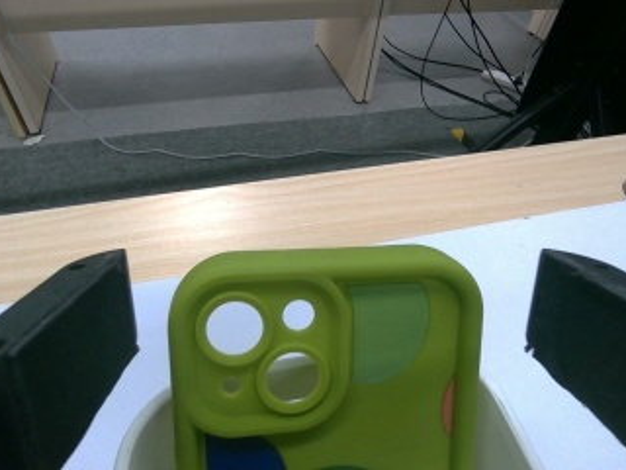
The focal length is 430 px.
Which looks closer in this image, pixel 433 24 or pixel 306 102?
pixel 306 102

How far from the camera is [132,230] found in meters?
0.299

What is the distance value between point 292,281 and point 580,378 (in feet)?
0.198

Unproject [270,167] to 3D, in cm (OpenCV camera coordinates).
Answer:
(-13.5, -21.4, 134.8)

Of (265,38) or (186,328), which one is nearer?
(186,328)

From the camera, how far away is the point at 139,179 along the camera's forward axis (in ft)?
4.161

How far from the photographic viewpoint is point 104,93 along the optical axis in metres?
1.580

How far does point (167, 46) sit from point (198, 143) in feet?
2.506

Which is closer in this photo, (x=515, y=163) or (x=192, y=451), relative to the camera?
(x=192, y=451)

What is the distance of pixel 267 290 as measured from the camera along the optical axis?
0.097 meters

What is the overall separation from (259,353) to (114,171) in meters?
1.352

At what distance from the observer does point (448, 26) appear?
2136mm

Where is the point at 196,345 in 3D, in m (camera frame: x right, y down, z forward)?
(-0.027, 0.025, 0.096)

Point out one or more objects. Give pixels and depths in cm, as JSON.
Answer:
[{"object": "long white bin", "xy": [505, 420], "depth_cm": 10.8}, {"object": "lime-green phone case", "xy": [323, 361], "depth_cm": 10.0}]

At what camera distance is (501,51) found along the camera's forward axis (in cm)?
198.3

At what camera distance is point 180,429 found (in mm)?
99

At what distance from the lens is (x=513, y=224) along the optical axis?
30.5cm

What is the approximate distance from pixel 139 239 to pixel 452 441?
0.247 metres
